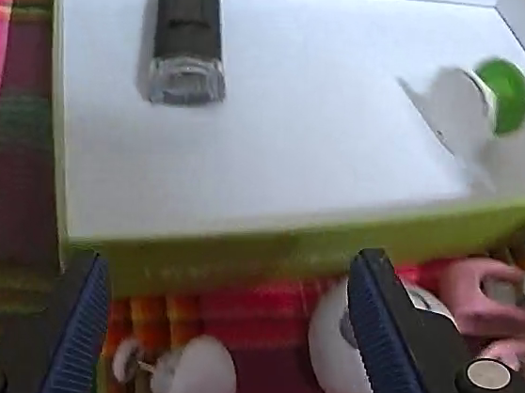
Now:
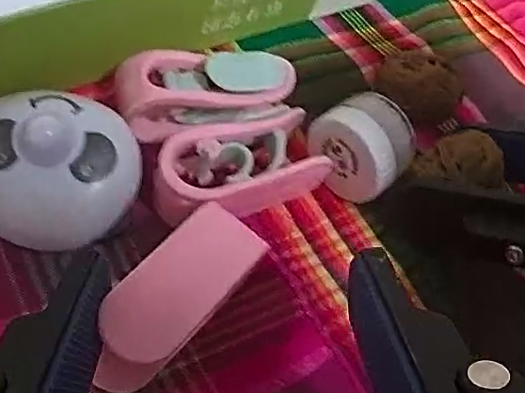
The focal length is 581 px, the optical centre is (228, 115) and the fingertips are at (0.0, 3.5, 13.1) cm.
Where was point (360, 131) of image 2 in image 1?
out of view
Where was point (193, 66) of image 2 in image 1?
[510, 279]
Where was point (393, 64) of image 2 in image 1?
out of view
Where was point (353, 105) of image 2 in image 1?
out of view
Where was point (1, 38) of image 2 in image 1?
[372, 232]
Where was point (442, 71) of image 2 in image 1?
out of view
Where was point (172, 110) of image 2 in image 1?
[489, 318]
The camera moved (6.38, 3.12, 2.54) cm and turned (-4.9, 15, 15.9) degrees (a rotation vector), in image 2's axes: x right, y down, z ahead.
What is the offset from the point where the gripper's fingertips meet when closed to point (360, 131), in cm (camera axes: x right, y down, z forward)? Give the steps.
In image 1: out of view, so can't triangulate
Estimated depth ≈ 15.1 cm
Right of the camera = (x - centre x) × depth / focal length = (360 - 228) × 15.1 / 581 = 3.4 cm
Down from the camera = (y - centre y) × depth / focal length = (131 - 115) × 15.1 / 581 = 0.4 cm
From the fingertips = (right, down, depth) - fingertips = (3.4, 0.4, 15.1) - (0.0, 3.5, 13.1) = (3.4, -3.1, 2.0) cm
If I closed now, would that point be between the fingertips? no
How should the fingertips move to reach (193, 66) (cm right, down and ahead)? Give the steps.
In image 1: (510, 279)
Lens distortion: too large to triangulate
Estimated depth ≈ 16.3 cm
Right of the camera = (x - centre x) × depth / focal length = (193 - 228) × 16.3 / 581 = -1.0 cm
Down from the camera = (y - centre y) × depth / focal length = (66 - 115) × 16.3 / 581 = -1.4 cm
From the fingertips = (right, down, depth) - fingertips = (-1.0, -1.4, 16.3) - (0.0, 3.5, 13.1) = (-1.0, -4.9, 3.2) cm
If I closed now, would that point be between the fingertips? no
